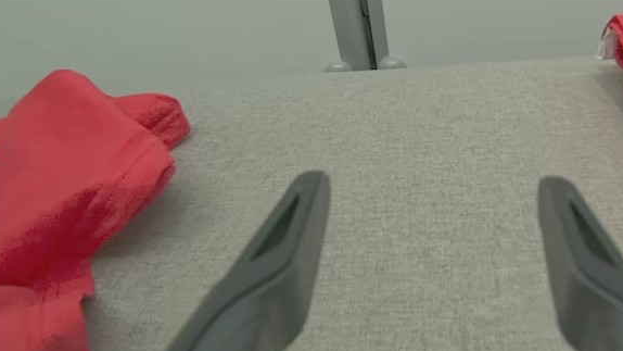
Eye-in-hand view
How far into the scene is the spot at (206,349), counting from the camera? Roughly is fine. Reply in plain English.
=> Relative to the camera, the spot at (206,349) sits at a depth of 7 cm.
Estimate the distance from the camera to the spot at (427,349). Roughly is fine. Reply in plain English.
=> Seen from the camera, the spot at (427,349) lies at a depth of 18 cm.
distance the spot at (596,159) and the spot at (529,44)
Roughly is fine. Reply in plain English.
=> The 3D distance between the spot at (596,159) and the spot at (529,44) comes to 42 cm.
